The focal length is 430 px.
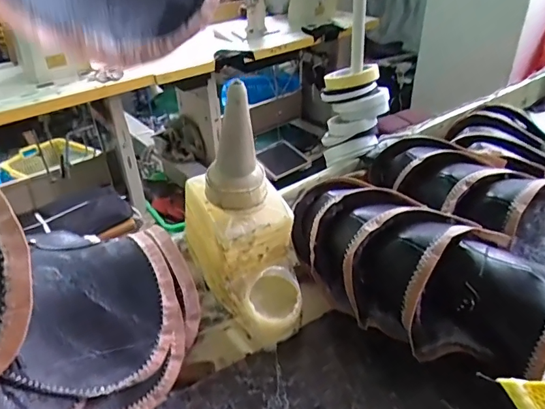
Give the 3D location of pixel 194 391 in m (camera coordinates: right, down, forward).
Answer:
(-0.087, 0.208, 0.482)

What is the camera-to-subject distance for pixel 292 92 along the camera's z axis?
2217 mm

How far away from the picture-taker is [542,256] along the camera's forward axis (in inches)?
24.21

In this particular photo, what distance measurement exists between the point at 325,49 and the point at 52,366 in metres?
1.82

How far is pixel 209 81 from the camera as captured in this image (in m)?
1.61

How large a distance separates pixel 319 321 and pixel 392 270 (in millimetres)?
123

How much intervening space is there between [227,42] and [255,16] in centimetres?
15.7

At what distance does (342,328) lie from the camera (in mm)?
536

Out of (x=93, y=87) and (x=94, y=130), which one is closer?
(x=93, y=87)

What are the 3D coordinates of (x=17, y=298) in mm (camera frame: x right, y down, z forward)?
(-164, 60, 278)

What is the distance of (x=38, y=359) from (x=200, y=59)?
1.62m

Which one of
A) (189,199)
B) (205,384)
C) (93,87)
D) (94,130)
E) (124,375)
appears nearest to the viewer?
(124,375)

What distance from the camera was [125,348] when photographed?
1.427 ft

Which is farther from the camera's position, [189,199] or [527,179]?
[527,179]

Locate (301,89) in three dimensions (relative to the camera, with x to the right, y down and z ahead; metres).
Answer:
(0.149, -0.599, 2.212)

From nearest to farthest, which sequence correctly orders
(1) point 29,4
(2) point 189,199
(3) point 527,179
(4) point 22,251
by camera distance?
(1) point 29,4
(4) point 22,251
(2) point 189,199
(3) point 527,179

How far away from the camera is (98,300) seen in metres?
0.43

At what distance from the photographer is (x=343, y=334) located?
1.736 feet

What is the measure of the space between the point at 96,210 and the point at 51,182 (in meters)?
0.62

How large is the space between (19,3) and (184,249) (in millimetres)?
427

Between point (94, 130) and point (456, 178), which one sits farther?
point (94, 130)

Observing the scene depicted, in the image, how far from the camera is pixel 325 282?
0.57 meters

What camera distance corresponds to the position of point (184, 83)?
168.4 cm
